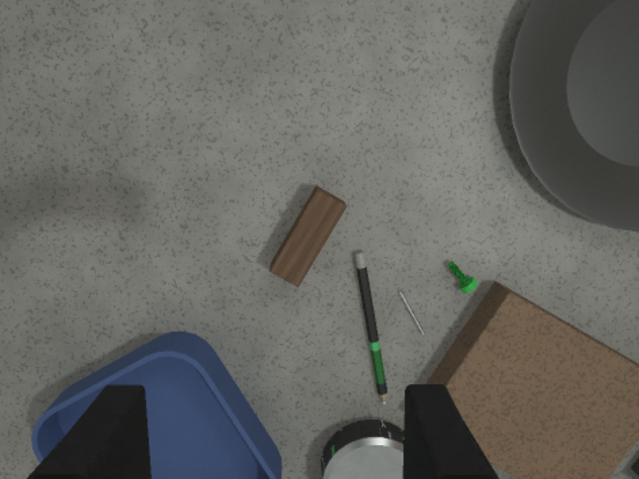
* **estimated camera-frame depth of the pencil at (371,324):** 42.5 cm
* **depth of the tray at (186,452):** 44.9 cm
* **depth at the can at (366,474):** 42.4 cm
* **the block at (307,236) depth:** 38.6 cm
